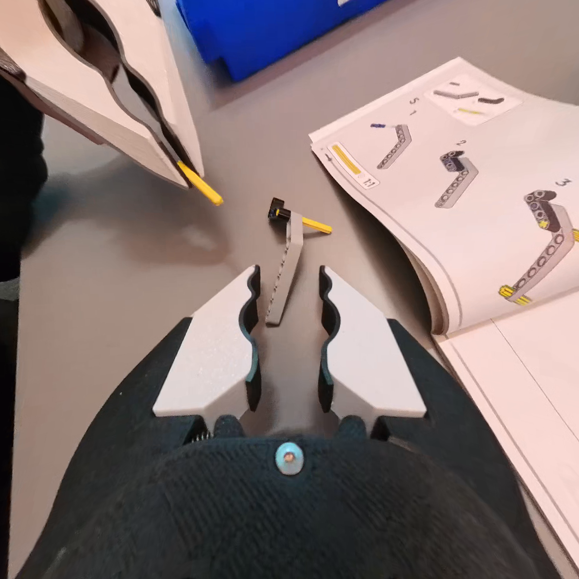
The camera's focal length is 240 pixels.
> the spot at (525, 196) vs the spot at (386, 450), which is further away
The spot at (525, 196)
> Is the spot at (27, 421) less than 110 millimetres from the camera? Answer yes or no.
No
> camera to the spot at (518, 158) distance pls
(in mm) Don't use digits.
One hundred twenty-seven millimetres
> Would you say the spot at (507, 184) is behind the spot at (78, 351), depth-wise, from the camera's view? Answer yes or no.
No
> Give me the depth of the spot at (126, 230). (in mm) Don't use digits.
Two hundred sixteen millimetres
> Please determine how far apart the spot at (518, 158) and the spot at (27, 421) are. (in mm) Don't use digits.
Three hundred fifty-nine millimetres
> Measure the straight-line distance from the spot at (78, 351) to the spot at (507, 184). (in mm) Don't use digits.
Two hundred ninety-seven millimetres
